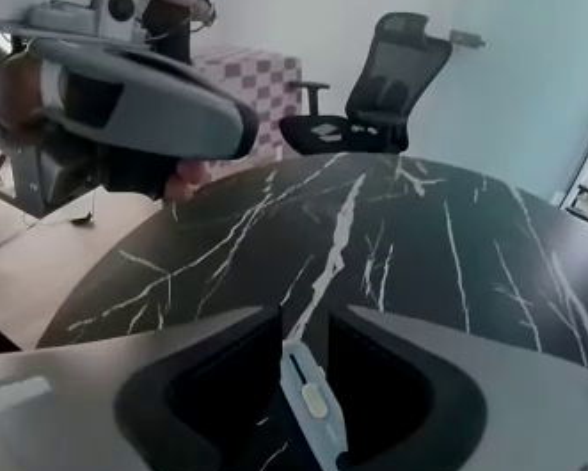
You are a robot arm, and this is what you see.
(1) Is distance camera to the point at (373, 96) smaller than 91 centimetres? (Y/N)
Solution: N
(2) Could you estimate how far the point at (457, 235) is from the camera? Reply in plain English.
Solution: The camera is separated from the point at (457, 235) by 34.1 centimetres.
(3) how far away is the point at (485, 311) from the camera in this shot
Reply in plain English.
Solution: From the viewpoint of this photo, the point at (485, 311) is 25.3 centimetres away.
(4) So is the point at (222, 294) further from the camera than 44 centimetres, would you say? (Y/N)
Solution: N
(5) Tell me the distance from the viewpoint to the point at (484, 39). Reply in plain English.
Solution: Relative to the camera, the point at (484, 39) sits at a depth of 100.2 centimetres.
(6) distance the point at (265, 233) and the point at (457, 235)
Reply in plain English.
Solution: The distance of the point at (265, 233) from the point at (457, 235) is about 26.2 centimetres.
